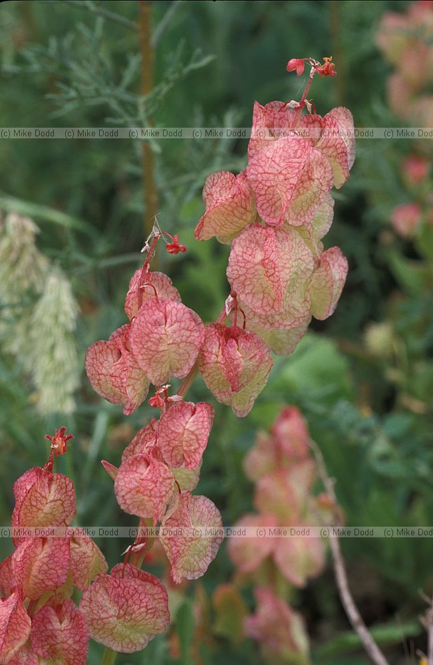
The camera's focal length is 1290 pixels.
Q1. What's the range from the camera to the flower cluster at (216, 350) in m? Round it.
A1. Approximately 0.28 m.

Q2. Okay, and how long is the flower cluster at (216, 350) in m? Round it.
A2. Approximately 0.13 m.

